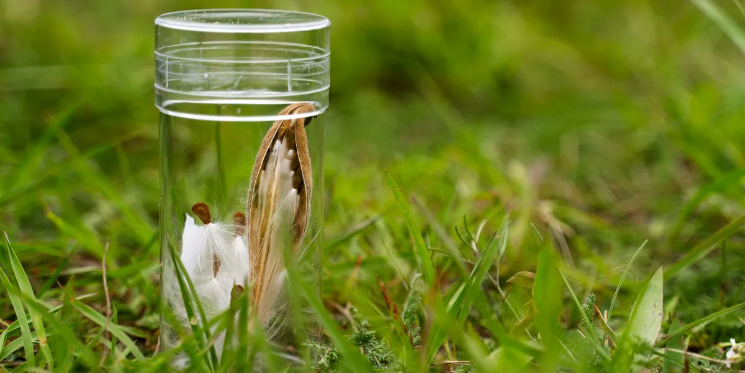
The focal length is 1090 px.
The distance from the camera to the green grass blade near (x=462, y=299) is 0.318 m.
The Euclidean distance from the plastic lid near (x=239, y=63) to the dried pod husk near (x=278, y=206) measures 0.047 m.
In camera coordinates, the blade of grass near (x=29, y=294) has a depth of 0.335 m.
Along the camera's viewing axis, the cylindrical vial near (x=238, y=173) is 0.339 m out.
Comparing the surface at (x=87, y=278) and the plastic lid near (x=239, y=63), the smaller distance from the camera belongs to the plastic lid near (x=239, y=63).
